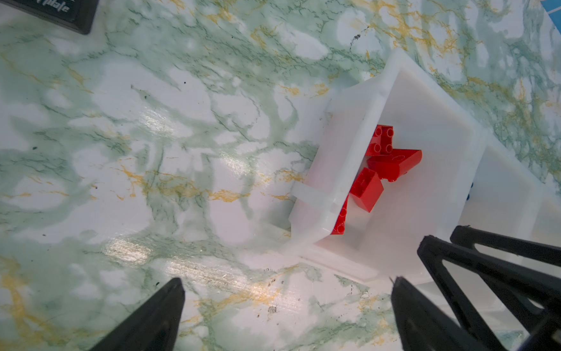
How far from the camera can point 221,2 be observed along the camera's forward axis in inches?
7.35

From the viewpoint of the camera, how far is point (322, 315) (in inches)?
10.15

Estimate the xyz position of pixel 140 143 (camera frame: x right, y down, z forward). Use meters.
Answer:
(-0.117, -0.026, 0.182)

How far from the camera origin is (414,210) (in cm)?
21.6

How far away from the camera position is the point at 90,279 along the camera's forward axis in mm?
183

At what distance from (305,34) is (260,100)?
8.0 centimetres

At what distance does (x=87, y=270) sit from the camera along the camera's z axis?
181 millimetres

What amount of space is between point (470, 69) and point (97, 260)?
1.568 feet

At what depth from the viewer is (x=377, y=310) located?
284 mm

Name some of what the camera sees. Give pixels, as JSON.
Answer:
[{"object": "bins", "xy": [328, 173]}]

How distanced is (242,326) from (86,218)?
0.170 m

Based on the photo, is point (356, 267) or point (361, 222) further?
point (361, 222)

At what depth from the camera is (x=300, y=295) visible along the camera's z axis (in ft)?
0.807

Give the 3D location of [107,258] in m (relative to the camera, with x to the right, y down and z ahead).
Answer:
(-0.143, 0.064, 0.185)

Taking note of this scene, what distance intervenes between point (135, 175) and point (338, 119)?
0.186 m

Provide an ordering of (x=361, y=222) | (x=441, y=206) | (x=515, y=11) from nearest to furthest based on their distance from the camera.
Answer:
(x=441, y=206), (x=361, y=222), (x=515, y=11)

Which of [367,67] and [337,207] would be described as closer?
[337,207]

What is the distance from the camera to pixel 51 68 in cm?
15.9
